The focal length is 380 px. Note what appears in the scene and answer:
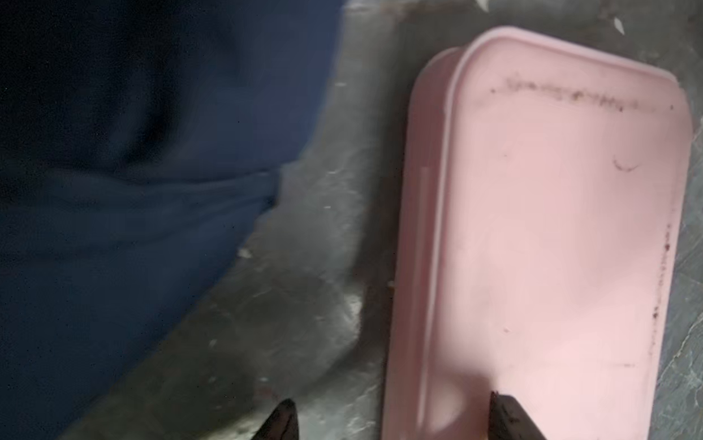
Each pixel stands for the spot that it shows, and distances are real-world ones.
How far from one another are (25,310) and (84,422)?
2.9 cm

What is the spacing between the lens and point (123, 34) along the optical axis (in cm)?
8.8

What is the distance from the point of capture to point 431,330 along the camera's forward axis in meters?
0.092

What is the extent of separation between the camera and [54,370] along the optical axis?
0.096m

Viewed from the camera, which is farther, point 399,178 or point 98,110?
point 399,178

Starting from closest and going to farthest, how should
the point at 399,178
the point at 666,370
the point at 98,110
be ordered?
the point at 98,110 → the point at 399,178 → the point at 666,370

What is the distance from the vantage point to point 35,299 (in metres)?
0.093

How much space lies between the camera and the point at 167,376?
104mm

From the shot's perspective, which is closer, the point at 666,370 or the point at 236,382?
the point at 236,382

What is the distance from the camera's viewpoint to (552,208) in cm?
9.4

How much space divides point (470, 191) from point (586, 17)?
0.087 metres

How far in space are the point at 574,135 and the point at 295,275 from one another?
0.083 meters

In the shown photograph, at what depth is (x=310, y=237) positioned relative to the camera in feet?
0.353

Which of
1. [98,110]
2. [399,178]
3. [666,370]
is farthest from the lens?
[666,370]

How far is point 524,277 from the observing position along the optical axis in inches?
3.74

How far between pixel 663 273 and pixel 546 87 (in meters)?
0.071

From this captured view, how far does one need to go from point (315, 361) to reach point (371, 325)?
0.73 inches

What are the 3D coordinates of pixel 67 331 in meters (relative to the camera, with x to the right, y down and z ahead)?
(-0.063, 0.024, 0.095)

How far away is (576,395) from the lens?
0.106 meters

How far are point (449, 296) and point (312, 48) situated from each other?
6.9 cm

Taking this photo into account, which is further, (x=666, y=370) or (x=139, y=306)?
(x=666, y=370)

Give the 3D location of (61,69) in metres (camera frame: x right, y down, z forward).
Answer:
(-0.060, -0.029, 0.087)

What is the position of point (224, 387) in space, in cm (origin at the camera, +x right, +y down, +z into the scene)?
(-3.3, 4.2, 10.8)
